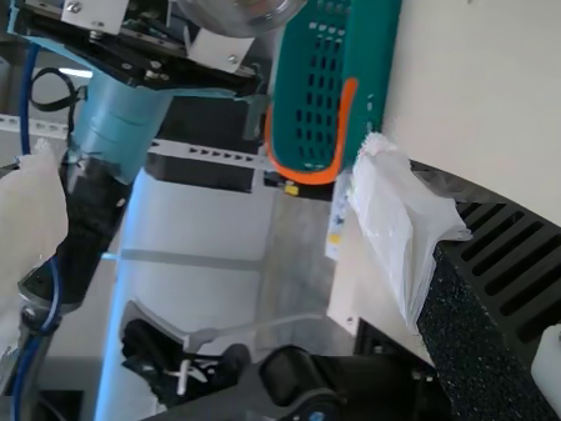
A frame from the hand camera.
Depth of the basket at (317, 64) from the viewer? 33.9 inches
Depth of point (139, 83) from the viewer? 11.7 inches
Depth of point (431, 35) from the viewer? 22.5 inches
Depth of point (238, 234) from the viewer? 108.4 inches
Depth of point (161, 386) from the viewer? 74.2 inches
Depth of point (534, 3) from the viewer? 17.4 inches
